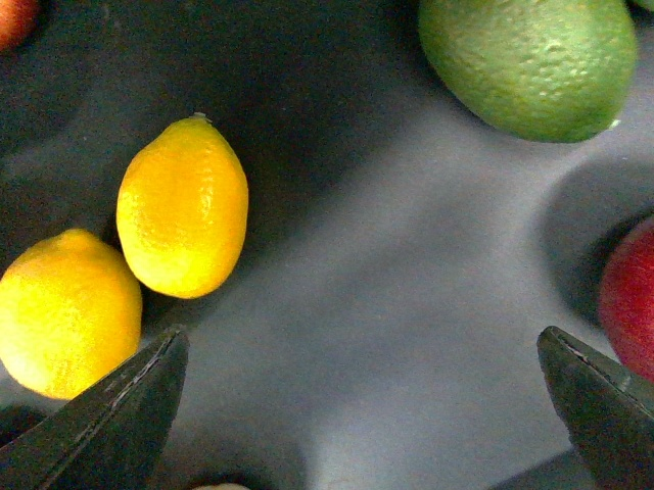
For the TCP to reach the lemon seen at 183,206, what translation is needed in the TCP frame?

left 2.7 in, up 0.1 in, forward 3.1 in

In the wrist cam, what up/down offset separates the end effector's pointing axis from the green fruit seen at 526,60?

up 2.2 in

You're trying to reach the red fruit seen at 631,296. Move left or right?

right

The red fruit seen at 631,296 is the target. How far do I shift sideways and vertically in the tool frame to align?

right 4.4 in, down 1.0 in

